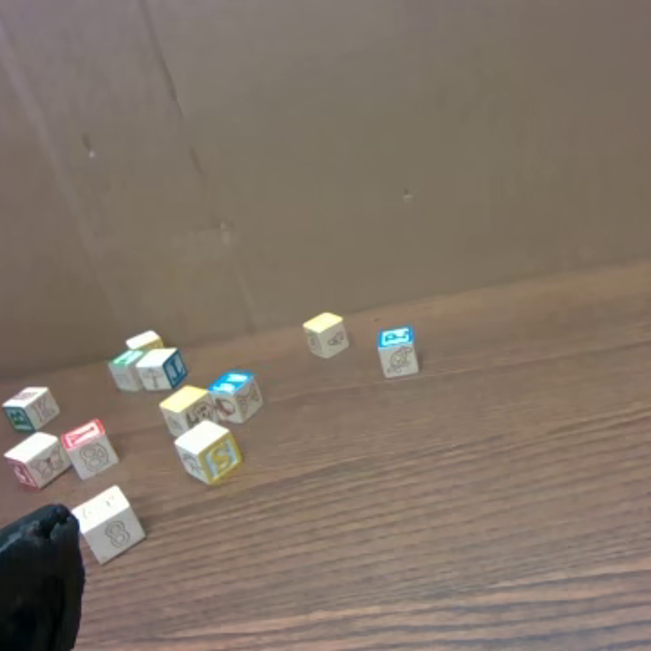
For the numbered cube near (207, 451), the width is 4.0 cm.
